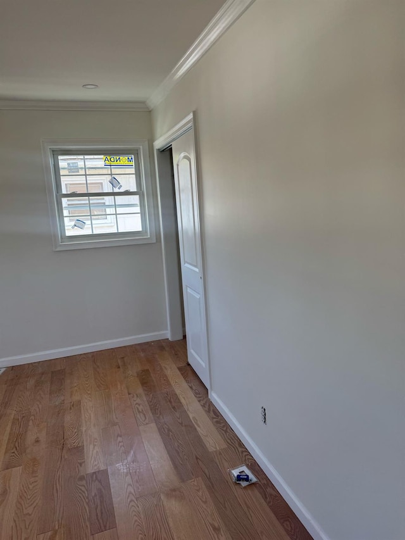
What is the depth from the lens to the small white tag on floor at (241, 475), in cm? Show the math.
Edge pixels: (232, 480), (252, 473)
Real size across the line of sight ≈ 12.1 cm
Apparent size = √((252 - 232)² + (480 - 473)²) = 21 px
Focal length ≈ 370 px
Distance = focal length · real size / apparent size = 370 · 12.1 / 21 = 213.2 cm
